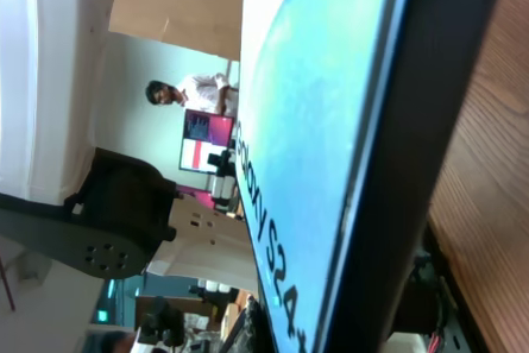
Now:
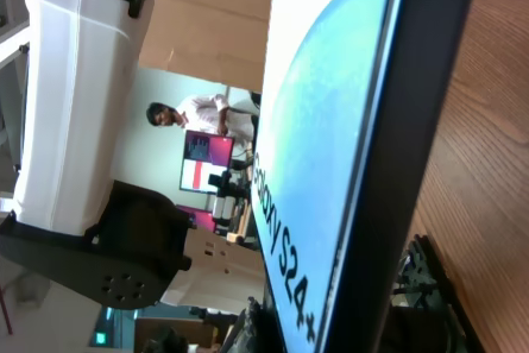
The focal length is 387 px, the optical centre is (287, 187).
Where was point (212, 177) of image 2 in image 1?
[211, 157]
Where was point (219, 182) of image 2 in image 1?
[218, 161]
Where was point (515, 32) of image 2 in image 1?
out of view
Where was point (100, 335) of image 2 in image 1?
[102, 313]
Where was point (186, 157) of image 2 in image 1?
[185, 136]
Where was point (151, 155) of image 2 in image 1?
[150, 134]
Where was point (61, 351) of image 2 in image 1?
[63, 327]
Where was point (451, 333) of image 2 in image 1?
[442, 304]
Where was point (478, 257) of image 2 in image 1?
[472, 229]
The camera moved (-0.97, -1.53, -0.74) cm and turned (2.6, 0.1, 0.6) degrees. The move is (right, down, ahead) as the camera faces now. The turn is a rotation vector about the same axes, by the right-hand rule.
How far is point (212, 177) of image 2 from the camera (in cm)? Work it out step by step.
Same point in image 1: (211, 157)
Lens distortion: small
With the camera's turn undone = (211, 157) rotated by (-2.6, -0.1, -0.6) degrees = (210, 175)
Shift in x = 210 − 212 = -2 px, too small to triangulate
Depth by eye ≈ 366.4 cm
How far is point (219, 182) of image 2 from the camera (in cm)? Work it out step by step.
Same point in image 1: (218, 161)
Lens distortion: small
With the camera's turn undone = (218, 161) rotated by (-2.6, -0.1, -0.6) degrees = (217, 179)
Shift in y = 179 − 182 = -3 px, too small to triangulate
Depth by eye ≈ 361.0 cm
